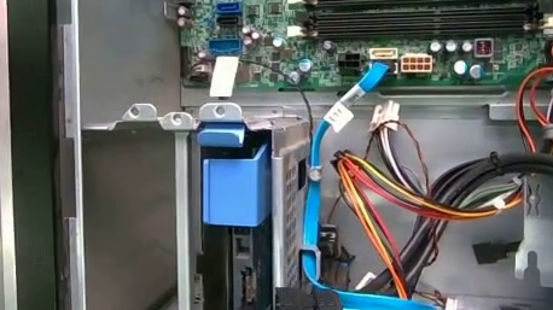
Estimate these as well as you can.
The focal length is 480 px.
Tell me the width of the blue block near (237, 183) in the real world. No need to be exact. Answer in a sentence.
The span of the blue block near (237, 183) from edge to edge is 28 millimetres.

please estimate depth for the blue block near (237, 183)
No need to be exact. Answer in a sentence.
The depth of the blue block near (237, 183) is 187 millimetres.

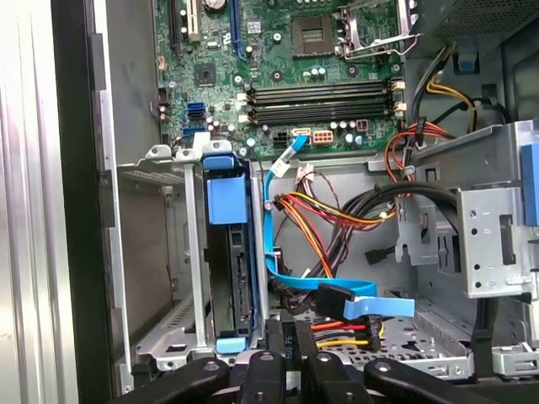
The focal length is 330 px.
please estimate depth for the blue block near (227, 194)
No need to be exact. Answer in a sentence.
The depth of the blue block near (227, 194) is 194 millimetres.

